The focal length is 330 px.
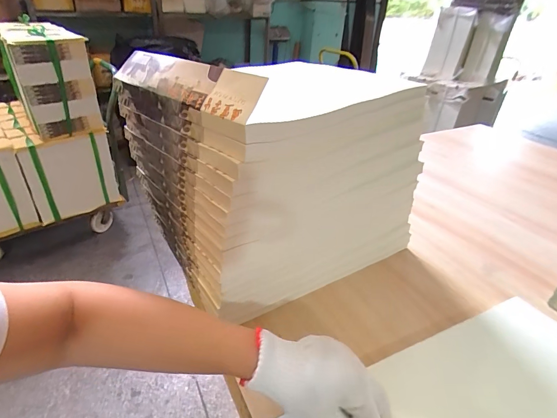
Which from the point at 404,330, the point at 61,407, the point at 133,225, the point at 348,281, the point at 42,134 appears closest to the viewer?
the point at 404,330

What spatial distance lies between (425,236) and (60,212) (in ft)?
5.225

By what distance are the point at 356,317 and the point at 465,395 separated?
145 millimetres

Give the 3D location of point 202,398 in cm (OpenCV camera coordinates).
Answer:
(-26.7, 65.7, 115.1)

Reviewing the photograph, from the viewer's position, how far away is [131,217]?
2.052 metres

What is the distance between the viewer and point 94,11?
2.090m

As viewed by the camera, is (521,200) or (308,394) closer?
(308,394)

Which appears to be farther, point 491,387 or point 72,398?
point 72,398

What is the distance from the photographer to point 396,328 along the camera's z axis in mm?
466

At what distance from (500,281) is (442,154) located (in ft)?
1.649

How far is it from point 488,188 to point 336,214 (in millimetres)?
600

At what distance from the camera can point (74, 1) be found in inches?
81.17

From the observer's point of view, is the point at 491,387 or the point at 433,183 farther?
the point at 433,183

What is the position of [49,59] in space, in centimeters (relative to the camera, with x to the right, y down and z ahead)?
(-89.1, -58.2, 126.2)

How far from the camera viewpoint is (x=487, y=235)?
684mm

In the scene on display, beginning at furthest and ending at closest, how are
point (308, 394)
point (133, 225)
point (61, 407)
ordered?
point (133, 225), point (61, 407), point (308, 394)

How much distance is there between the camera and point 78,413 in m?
1.085

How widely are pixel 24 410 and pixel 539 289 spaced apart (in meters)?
1.526

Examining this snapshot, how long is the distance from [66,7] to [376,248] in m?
2.520

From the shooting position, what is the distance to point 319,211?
43.0cm

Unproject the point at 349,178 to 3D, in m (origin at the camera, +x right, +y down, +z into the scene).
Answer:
(0.090, -0.040, 0.436)

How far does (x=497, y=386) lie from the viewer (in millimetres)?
388

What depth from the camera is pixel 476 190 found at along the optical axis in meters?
0.839
